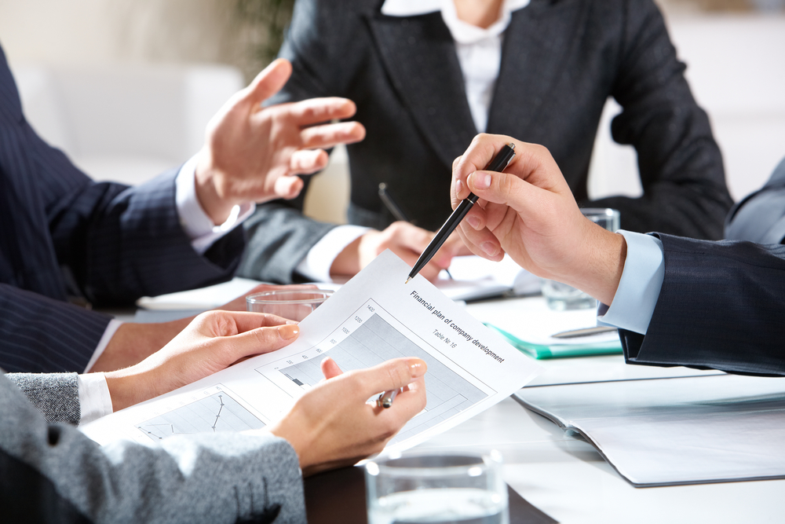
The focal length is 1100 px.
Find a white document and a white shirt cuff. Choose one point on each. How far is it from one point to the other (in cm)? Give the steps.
White document: at (353, 346), depth ≈ 79.6 cm
White shirt cuff: at (637, 284), depth ≈ 83.8 cm
Difference across the image ≈ 21.8 cm
Depth difference = 83.8 - 79.6 = 4.2 cm
Straight-line distance = sqrt(difference across the image^2 + depth difference^2) = sqrt(21.8^2 + 4.2^2) = 22.2 cm
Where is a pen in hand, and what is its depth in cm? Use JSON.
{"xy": [461, 212], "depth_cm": 83.7}
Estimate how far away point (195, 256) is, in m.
1.206
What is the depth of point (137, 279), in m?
1.203
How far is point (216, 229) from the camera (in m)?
1.227
